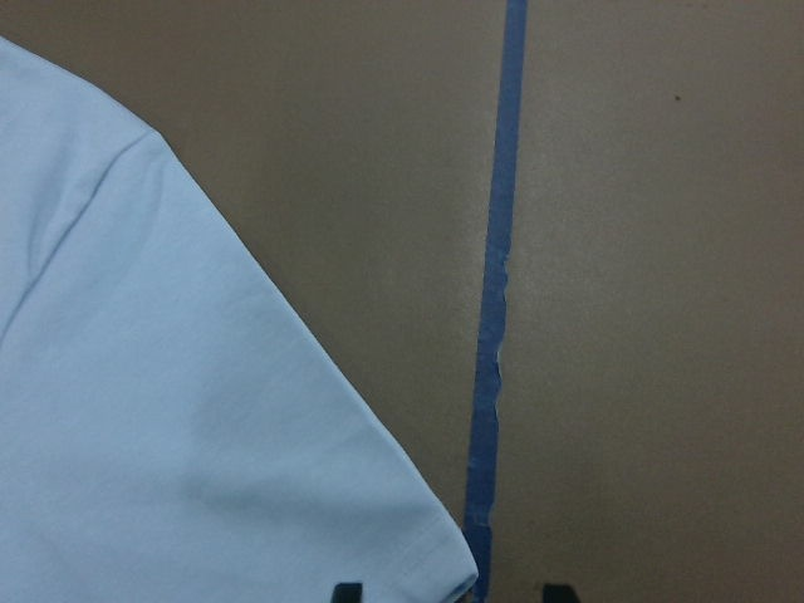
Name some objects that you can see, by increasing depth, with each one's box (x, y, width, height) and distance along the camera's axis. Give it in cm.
- blue tape strip: [464, 0, 64, 603], 20.8 cm
- light blue cloth: [0, 38, 476, 565], 21.8 cm

